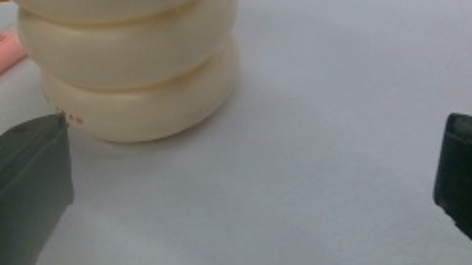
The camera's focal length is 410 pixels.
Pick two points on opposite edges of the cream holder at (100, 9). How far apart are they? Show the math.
True size: about 8.9 cm
Edges: (19, 12), (235, 6)
Apparent size = sqrt((235 - 19)^2 + (12 - 6)^2) = 216 px
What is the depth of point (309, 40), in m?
0.254
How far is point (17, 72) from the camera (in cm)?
24.8
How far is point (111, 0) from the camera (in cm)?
14.2
